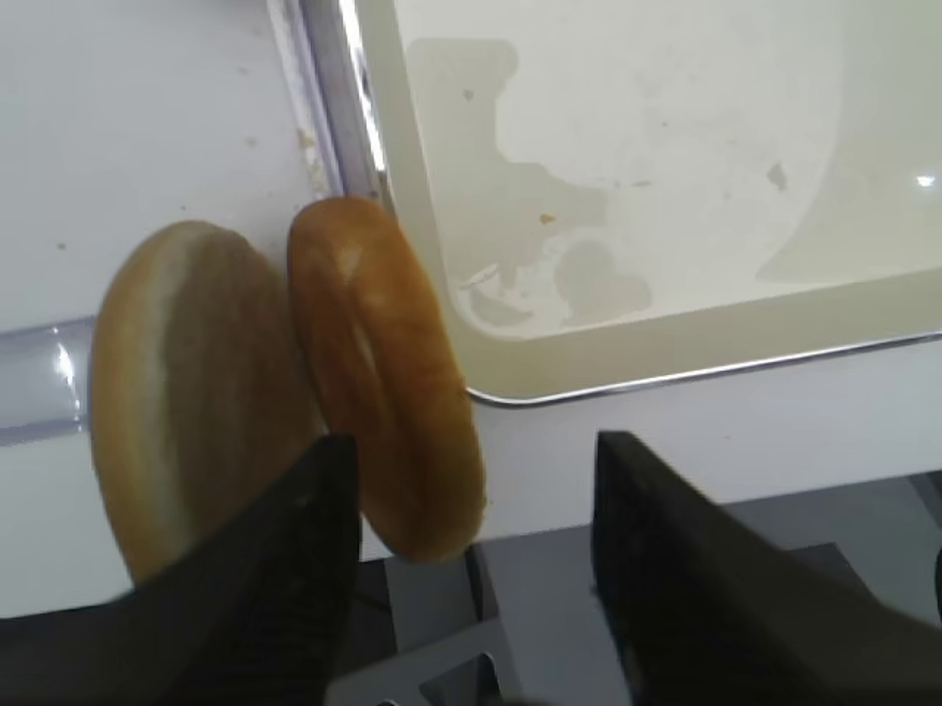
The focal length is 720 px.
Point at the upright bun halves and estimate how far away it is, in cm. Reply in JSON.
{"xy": [386, 375], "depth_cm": 13.7}
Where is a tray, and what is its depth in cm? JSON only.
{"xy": [648, 361], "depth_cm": 20.3}
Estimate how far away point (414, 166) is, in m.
0.197
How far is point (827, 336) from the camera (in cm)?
20.0
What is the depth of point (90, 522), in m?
0.235
